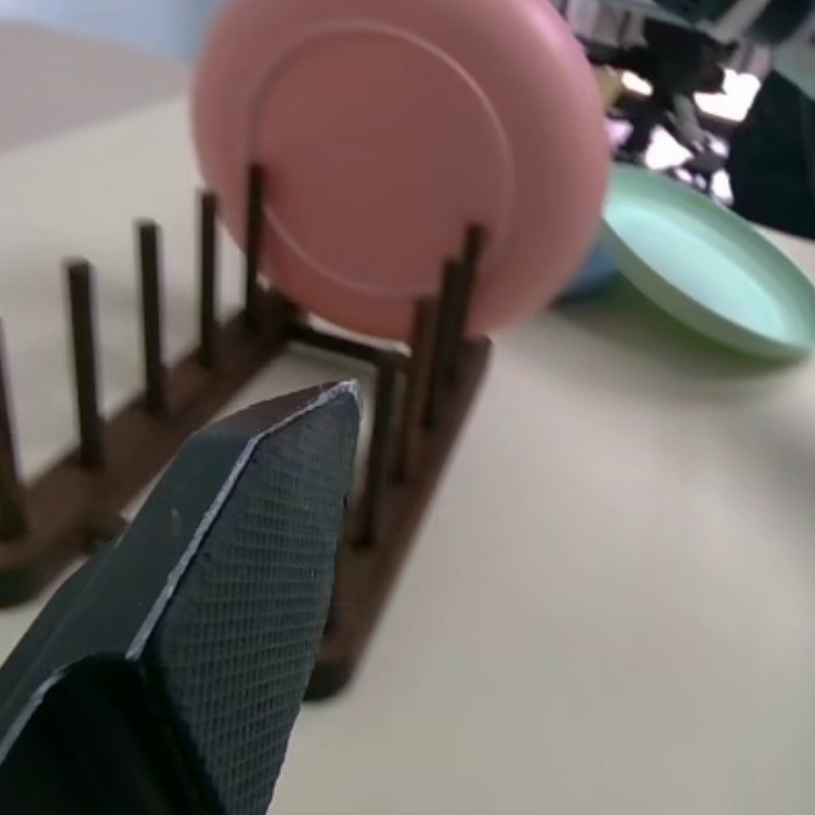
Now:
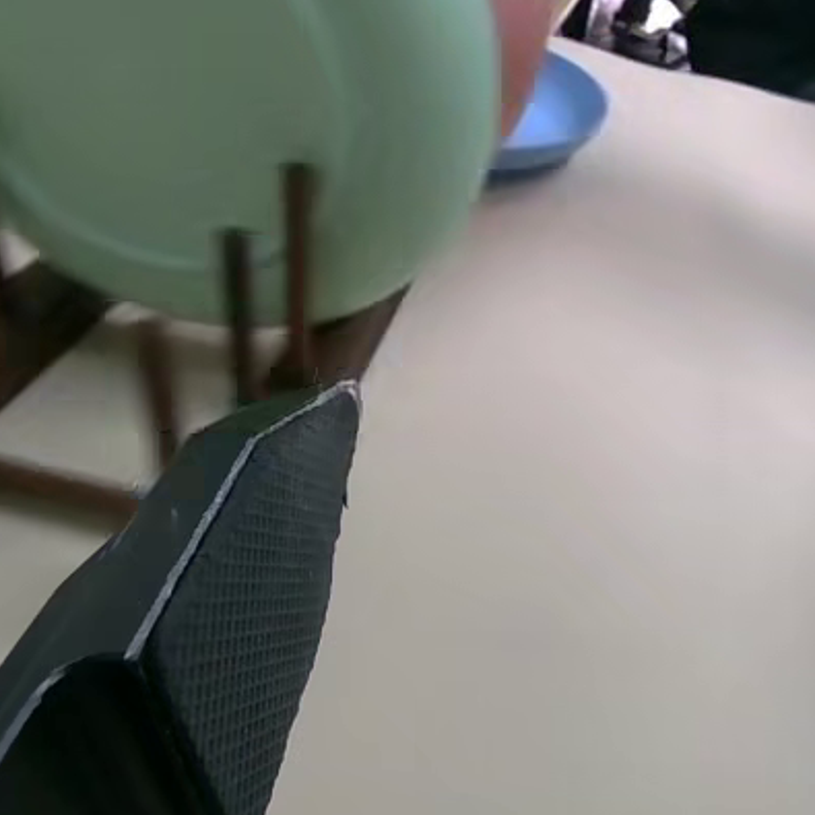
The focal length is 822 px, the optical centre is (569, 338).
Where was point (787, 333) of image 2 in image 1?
[796, 445]
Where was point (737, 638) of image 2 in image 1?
[764, 710]
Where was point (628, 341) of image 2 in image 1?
[657, 448]
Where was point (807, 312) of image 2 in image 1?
[814, 427]
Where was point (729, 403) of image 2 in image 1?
[748, 506]
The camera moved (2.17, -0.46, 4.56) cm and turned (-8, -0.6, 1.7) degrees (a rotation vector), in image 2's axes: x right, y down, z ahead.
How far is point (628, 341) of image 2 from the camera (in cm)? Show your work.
In image 1: (657, 448)
Lens distortion: small
With the camera's turn undone = (657, 448) rotated by (8, 0.6, -1.7) degrees = (666, 330)
Parallax in x = 666 − 628 = 38 px
Pixels from centre = 666 − 569 = 97 px
Depth = (focal length × move right − pixels from centre × move ahead) / parallax = (822 × 2.17 − 97 × 4.56) / 38 = (1783.74 − 442.32) / 38 = 1341.42 / 38 = 35.3 cm
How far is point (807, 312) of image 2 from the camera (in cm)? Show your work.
In image 1: (814, 427)
Lens distortion: small
With the camera's turn undone = (814, 427) rotated by (8, 0.6, -1.7) degrees = (823, 305)
Parallax in x = 823 − 807 = 16 px
Pixels from centre = 823 − 569 = 254 px
Depth = (focal length × move right − pixels from centre × move ahead) / parallax = (822 × 2.17 − 254 × 4.56) / 16 = (1783.74 − 1158.24) / 16 = 625.5 / 16 = 39.1 cm
